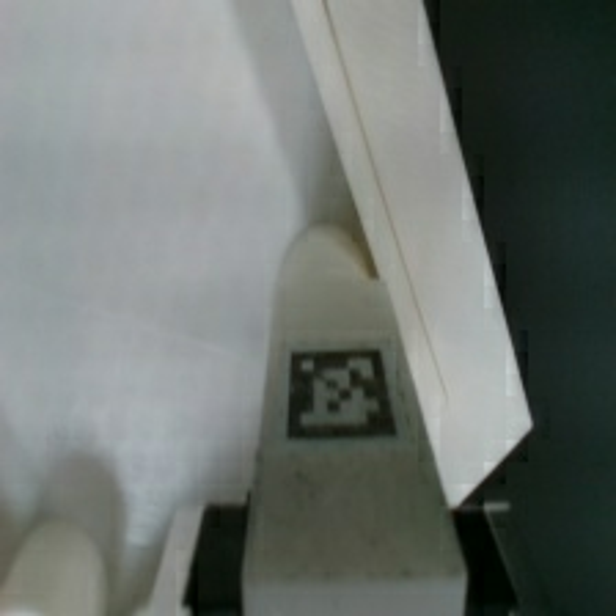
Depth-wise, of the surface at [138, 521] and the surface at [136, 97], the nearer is the surface at [136, 97].
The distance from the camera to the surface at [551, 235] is 14.9 centimeters.
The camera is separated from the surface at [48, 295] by 14.0 centimeters.
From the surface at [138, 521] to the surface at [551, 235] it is 15.6 centimeters.
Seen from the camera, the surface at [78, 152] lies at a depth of 13.2 centimeters.
